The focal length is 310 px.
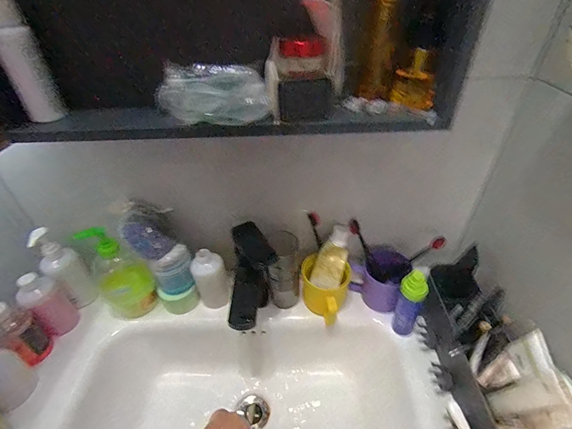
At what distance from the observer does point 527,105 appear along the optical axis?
1.410 feet

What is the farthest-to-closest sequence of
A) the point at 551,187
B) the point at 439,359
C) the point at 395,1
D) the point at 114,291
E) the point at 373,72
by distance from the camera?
the point at 114,291, the point at 439,359, the point at 551,187, the point at 373,72, the point at 395,1

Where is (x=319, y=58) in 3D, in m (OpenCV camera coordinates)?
(0.037, -0.170, 0.339)

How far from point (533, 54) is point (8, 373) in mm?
839

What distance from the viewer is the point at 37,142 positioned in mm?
376

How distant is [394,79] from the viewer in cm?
37.5

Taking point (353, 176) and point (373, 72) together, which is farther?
point (353, 176)

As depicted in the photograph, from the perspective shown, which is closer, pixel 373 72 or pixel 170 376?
pixel 373 72

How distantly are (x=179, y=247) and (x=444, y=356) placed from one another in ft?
1.540

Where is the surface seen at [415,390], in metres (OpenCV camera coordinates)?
(0.206, 0.279, 0.493)

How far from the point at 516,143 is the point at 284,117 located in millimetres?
356

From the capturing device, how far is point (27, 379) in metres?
0.471

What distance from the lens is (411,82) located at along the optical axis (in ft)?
1.219

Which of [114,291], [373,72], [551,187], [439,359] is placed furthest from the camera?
[114,291]

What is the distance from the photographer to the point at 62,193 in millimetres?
477

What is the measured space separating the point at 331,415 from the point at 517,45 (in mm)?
619

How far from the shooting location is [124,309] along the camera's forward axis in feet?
1.894

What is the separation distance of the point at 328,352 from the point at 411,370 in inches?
5.81

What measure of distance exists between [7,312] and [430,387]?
660 mm

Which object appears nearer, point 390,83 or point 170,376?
point 390,83

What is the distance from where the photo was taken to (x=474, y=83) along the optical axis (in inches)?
17.83

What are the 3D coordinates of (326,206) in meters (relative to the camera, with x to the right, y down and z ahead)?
(0.084, -0.016, 0.642)

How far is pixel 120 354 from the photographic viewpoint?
0.571 meters
